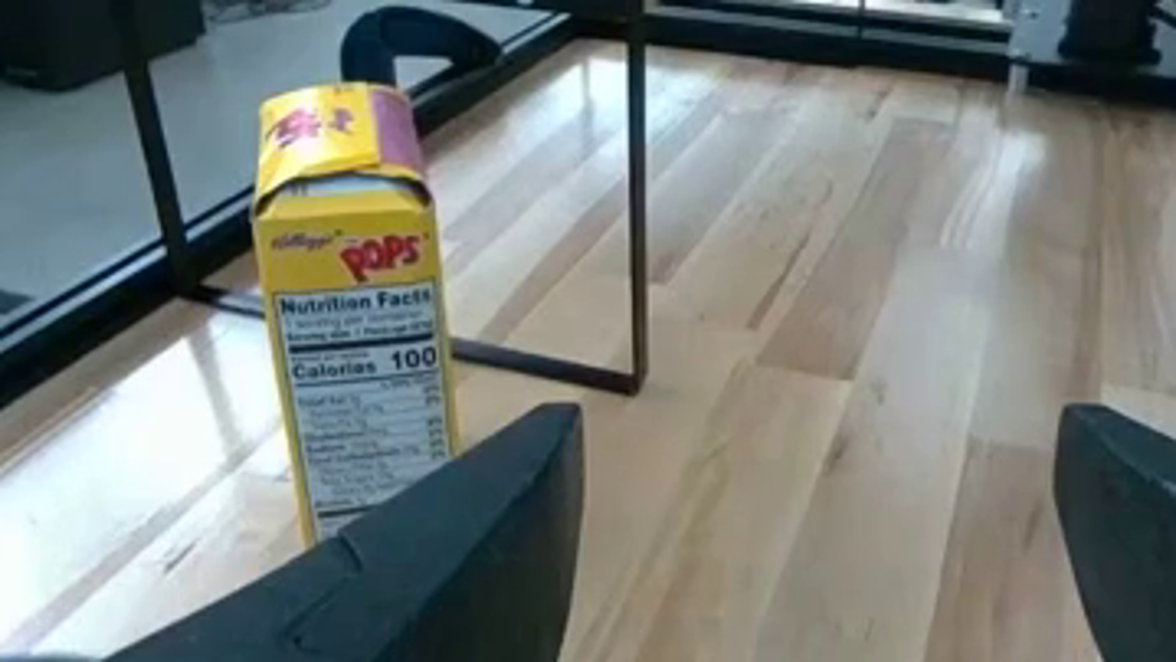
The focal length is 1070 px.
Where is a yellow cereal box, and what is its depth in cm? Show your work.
Position in the image: (342, 217)
Opposite edges: (270, 321), (441, 293)
Apparent size = √((441 - 270)² + (321 - 293)²) = 173 px
Actual size ≈ 4.0 cm
Distance from the camera = focal length · actual size / apparent size = 1070 · 4.0 / 173 = 24.7 cm
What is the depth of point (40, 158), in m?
2.70
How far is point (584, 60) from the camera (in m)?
0.73
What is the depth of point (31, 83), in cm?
314.8
